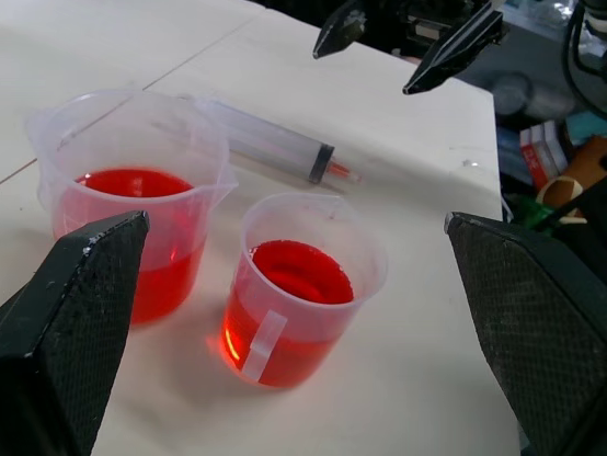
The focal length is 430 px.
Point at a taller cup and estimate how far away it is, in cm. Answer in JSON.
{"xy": [148, 137], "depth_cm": 26.8}
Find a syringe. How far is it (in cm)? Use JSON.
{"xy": [258, 138], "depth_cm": 41.0}
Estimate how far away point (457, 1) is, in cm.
27.0
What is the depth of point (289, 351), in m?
0.217
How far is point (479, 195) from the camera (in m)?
0.443
